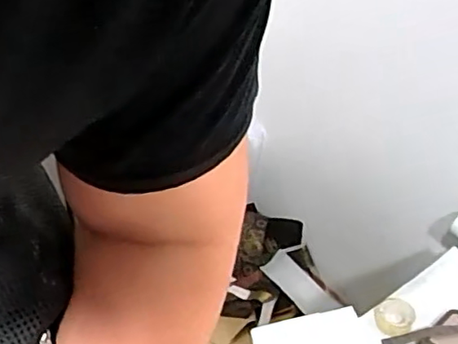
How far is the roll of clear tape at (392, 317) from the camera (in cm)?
69.2
